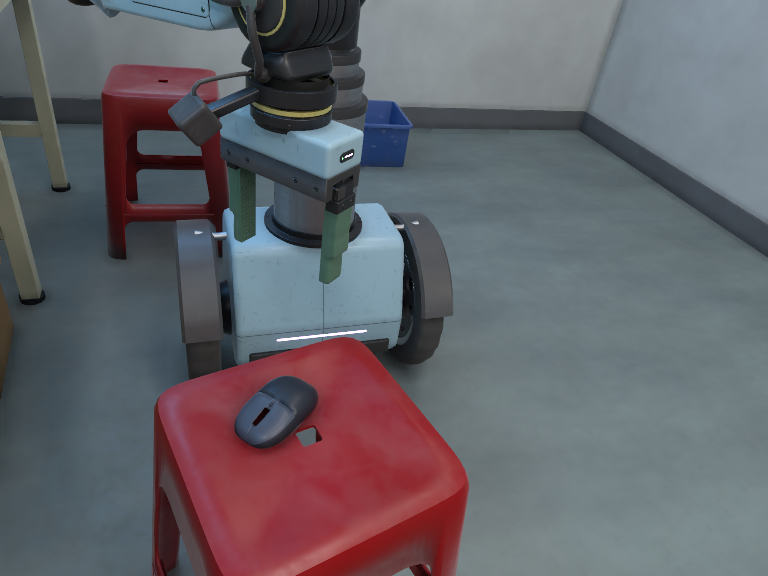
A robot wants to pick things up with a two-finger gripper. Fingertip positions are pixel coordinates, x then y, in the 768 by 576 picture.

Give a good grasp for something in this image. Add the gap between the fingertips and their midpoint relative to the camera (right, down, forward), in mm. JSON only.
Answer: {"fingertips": [[247, 398], [306, 431]], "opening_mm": 83, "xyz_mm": [-120, 141, 641]}

